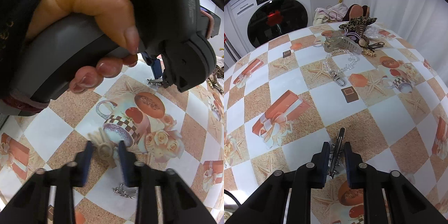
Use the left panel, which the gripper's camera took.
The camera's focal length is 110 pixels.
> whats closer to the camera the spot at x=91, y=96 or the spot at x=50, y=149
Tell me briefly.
It's the spot at x=50, y=149.
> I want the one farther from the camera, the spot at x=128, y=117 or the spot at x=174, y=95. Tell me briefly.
The spot at x=174, y=95 sits farther back.
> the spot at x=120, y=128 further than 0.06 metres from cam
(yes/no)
Yes
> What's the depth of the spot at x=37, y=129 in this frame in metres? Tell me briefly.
Somewhere near 0.129 metres.
